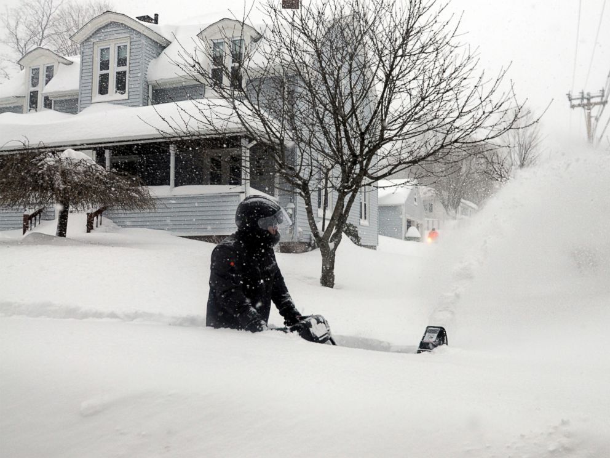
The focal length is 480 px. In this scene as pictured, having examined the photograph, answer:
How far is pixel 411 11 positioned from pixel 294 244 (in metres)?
7.08

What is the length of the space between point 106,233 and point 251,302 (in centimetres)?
1121

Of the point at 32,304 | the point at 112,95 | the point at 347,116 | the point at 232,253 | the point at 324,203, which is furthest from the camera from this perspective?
the point at 112,95

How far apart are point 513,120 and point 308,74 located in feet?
12.6

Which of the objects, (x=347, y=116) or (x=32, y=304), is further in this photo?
(x=347, y=116)

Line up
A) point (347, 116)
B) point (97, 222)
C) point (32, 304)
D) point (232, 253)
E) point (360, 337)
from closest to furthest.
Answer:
1. point (232, 253)
2. point (360, 337)
3. point (32, 304)
4. point (347, 116)
5. point (97, 222)

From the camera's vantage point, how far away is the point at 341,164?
9250 millimetres

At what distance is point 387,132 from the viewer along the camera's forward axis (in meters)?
10.1

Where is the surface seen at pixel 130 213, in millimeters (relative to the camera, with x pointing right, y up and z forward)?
(-5194, 449, 14219)

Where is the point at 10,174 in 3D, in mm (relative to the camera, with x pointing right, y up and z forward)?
(-6130, 1131, 9922)

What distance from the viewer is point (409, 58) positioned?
29.8 ft

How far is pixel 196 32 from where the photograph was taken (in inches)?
680

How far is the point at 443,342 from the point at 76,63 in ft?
66.0

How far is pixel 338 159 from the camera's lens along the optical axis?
933cm

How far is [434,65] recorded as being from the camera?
909 centimetres

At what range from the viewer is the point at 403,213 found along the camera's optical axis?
3462cm

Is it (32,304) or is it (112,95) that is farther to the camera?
(112,95)

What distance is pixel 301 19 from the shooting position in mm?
9219

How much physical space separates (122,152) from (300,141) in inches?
341

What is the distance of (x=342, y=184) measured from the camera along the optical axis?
945 centimetres

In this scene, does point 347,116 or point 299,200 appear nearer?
point 347,116

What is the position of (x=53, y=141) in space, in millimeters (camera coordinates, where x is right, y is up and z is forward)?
(-7287, 2524, 13844)

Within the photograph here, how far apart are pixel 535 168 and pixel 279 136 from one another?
5.28 meters
